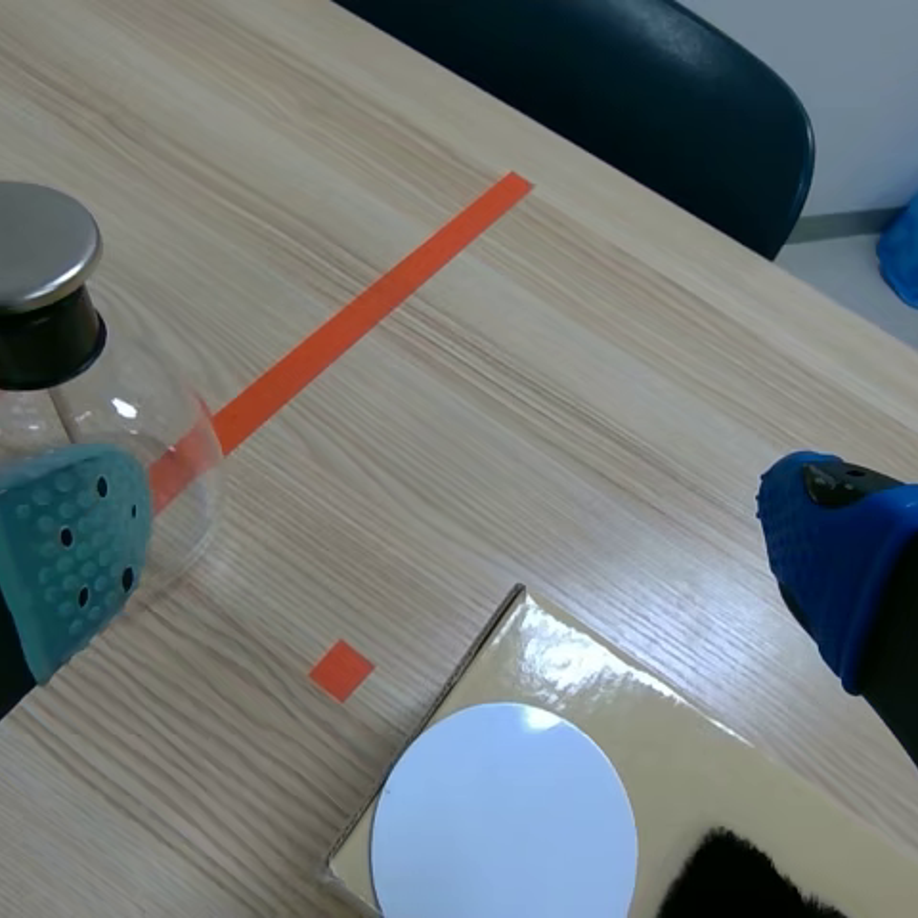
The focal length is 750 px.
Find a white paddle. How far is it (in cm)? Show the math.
Position in the image: (505, 821)
Edges: (373, 809), (632, 809)
Span in the image = 632 - 373 = 259 px
Physical span: about 6.9 cm
Depth = focal length * physical span / span in the image = 750 * 6.9 / 259 = 20.0 cm
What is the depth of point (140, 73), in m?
0.48
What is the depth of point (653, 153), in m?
0.54
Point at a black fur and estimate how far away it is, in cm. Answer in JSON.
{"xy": [758, 882], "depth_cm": 19.8}
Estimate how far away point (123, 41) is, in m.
0.50
